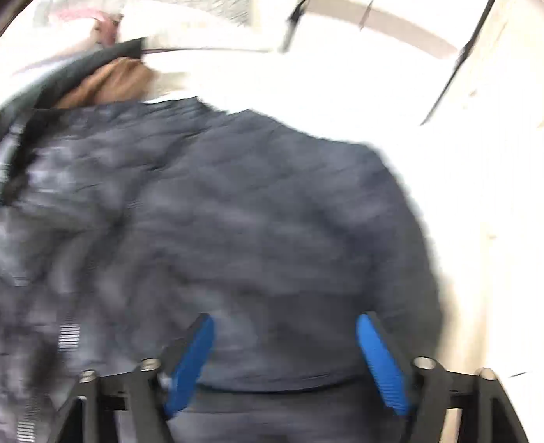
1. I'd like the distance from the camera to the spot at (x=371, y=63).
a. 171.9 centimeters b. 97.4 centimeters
a
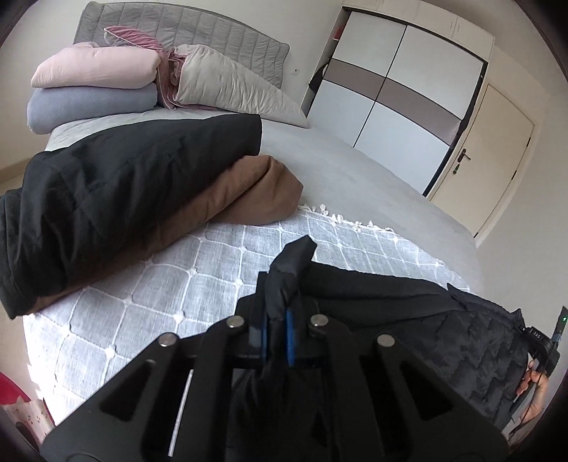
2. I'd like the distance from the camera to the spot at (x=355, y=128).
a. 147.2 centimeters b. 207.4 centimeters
b
